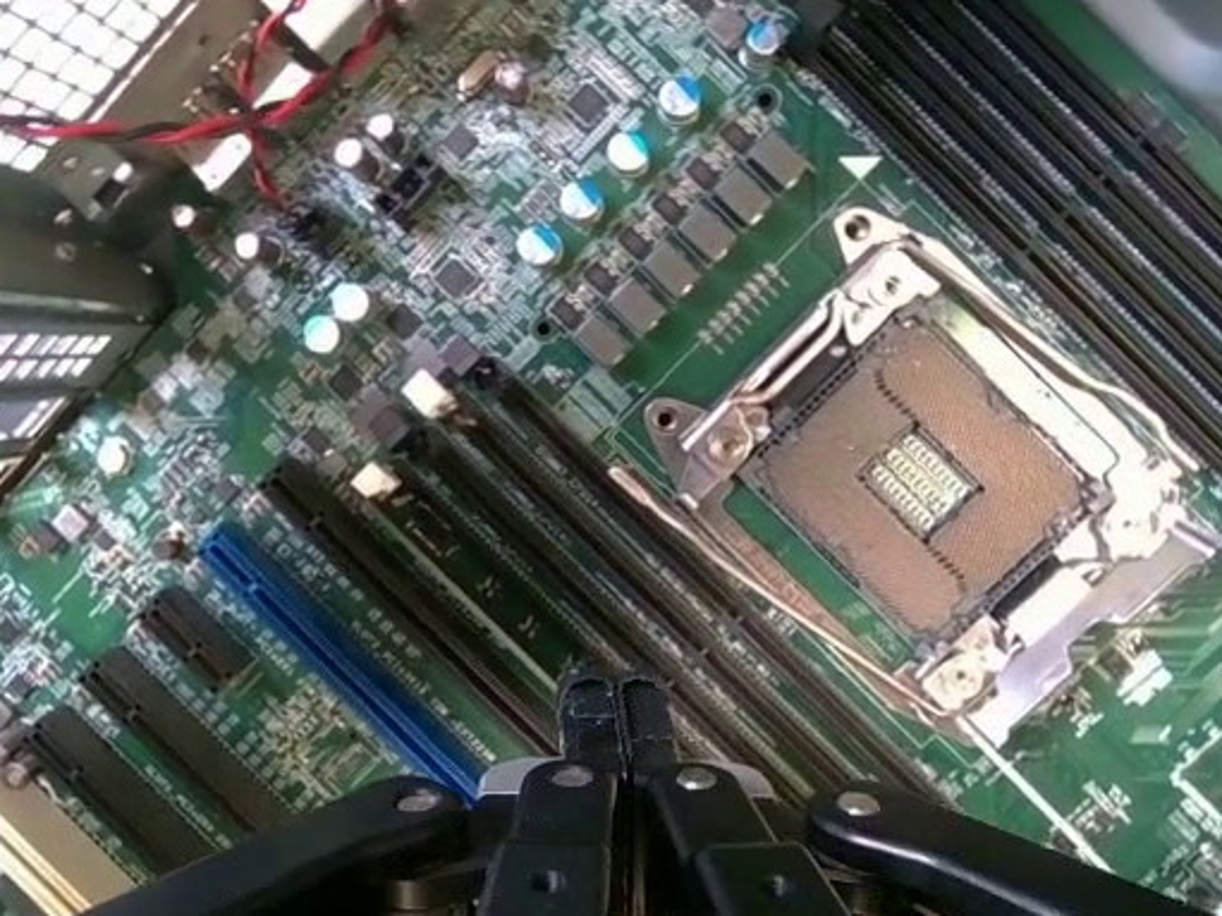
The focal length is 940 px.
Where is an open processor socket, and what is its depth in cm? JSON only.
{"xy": [926, 477], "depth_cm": 19.8}
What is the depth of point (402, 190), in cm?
19.5
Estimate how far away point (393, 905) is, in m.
0.097
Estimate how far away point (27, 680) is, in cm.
21.9
